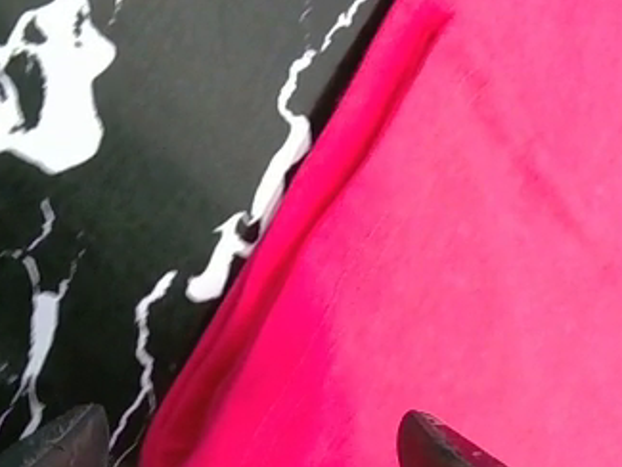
The forward distance from the fingertips along the gripper's axis to the bright pink-red cloth t-shirt at pixel (567, 232) is 10 cm.
The left/right gap between the gripper fingers and the bright pink-red cloth t-shirt at pixel (567, 232) measures 10 cm to the right.
